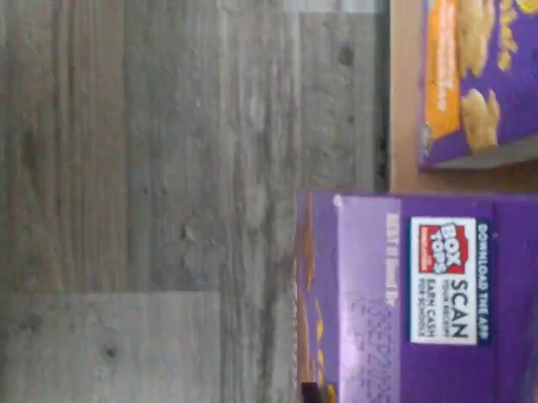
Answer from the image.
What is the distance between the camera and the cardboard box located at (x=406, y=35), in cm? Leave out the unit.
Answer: 39.0
